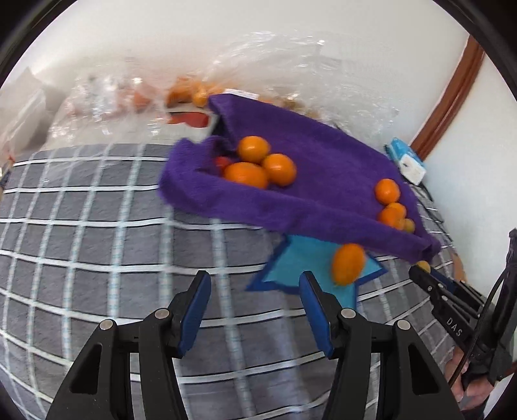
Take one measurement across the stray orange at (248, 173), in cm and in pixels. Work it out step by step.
Actual span ≈ 3.8 cm
Endpoints: (225, 168), (267, 178)
Apparent span = √((267 - 225)² + (178 - 168)²) = 43 px
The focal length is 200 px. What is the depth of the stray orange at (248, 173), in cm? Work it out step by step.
Depth = focal length · actual span / apparent span = 200 · 3.8 / 43 = 17.7 cm
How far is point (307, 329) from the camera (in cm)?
13.5
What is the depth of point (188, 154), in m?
0.14
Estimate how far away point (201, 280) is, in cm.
9.9
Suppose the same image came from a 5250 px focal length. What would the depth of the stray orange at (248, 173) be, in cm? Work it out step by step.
Depth = focal length · actual span / apparent span = 5250 · 3.8 / 43 = 464.0 cm
